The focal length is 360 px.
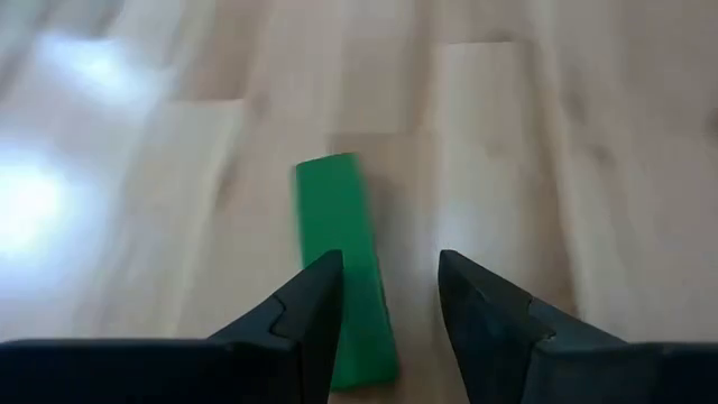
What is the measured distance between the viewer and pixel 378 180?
0.459 feet

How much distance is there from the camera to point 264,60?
0.176m

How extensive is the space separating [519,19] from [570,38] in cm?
2.4

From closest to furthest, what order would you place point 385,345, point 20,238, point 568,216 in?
point 385,345 → point 568,216 → point 20,238

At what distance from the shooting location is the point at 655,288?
4.38 inches

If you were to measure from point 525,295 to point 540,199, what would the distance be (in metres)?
0.063

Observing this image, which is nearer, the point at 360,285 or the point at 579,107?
the point at 360,285

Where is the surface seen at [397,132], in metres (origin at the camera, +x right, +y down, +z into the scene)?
(0.015, -0.029, 0.148)

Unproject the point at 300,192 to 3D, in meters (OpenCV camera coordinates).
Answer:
(-0.021, -0.004, 0.126)

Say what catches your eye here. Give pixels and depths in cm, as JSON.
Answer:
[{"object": "single green block", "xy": [338, 240], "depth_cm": 11.6}]

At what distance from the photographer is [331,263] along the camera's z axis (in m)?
0.094

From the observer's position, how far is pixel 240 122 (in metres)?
0.161

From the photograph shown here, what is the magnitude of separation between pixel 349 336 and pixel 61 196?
14.3 cm

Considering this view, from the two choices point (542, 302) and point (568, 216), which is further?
point (568, 216)

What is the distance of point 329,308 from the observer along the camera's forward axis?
0.263 feet

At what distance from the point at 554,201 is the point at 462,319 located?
66mm

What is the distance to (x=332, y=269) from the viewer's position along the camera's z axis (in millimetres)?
90

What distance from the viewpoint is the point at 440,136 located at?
0.145m
